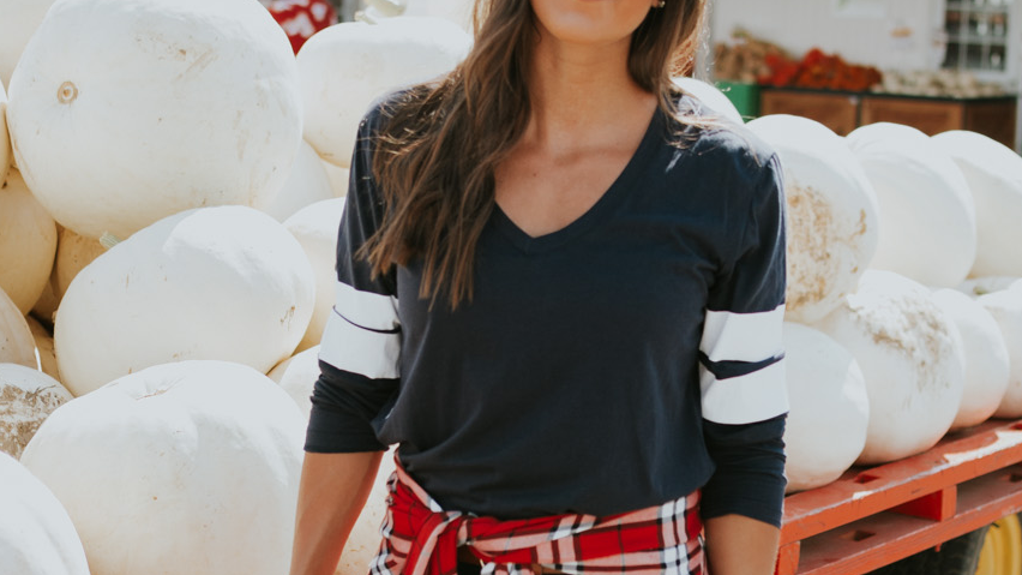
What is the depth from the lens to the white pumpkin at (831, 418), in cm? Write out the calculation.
Opposite edges: (813, 326), (816, 486)
Actual size across the line of sight ≈ 36.8 cm
Size in the image = √((816 − 813)² + (486 − 326)²) = 160 px
Focal length ≈ 2040 px
Distance = focal length × actual size ÷ size in the image = 2040 × 36.8 ÷ 160 = 469.2 cm
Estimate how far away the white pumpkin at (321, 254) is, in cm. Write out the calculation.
Opposite edges: (318, 202), (303, 346)
Actual size across the line of sight ≈ 30.0 cm
Size in the image = √((318 − 303)² + (346 − 202)²) = 145 px
Distance = focal length × actual size ÷ size in the image = 2040 × 30.0 ÷ 145 = 422.1 cm
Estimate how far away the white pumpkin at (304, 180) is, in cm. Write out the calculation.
Opposite edges: (313, 149), (277, 220)
Actual size across the line of sight ≈ 18.0 cm
Size in the image = √((313 − 277)² + (220 − 149)²) = 80 px
Distance = focal length × actual size ÷ size in the image = 2040 × 18.0 ÷ 80 = 459.0 cm
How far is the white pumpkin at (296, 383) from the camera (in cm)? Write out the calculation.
Opposite edges: (307, 348), (307, 420)
Actual size across the line of sight ≈ 13.5 cm
Size in the image = 420 − 348 = 72 px
Distance = focal length × actual size ÷ size in the image = 2040 × 13.5 ÷ 72 = 382.5 cm
